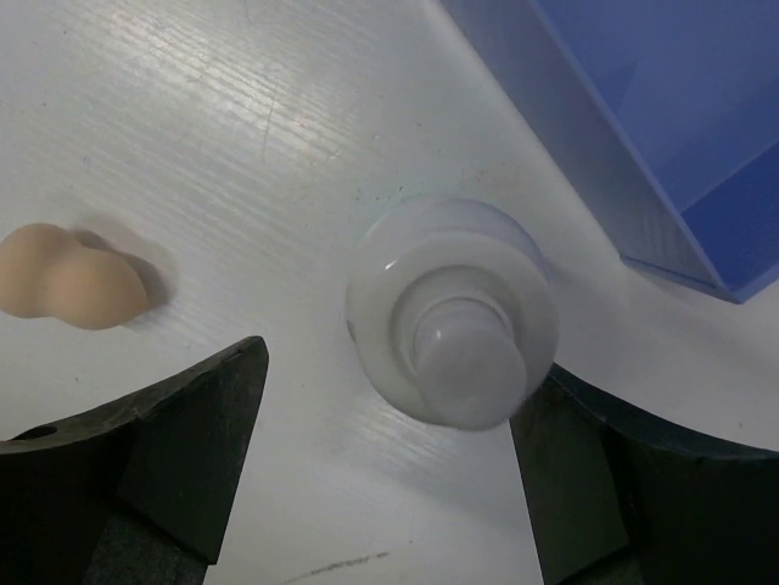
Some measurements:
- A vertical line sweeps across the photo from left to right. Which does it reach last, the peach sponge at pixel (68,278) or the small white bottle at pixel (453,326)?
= the small white bottle
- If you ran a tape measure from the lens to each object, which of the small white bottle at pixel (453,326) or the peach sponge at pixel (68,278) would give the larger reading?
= the peach sponge
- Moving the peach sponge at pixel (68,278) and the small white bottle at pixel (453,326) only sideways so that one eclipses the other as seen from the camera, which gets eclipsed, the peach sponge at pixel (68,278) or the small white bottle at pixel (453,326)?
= the peach sponge
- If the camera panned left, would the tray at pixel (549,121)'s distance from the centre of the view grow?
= yes
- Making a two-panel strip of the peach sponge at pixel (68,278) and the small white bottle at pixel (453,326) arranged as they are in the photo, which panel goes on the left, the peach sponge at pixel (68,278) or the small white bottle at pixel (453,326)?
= the peach sponge
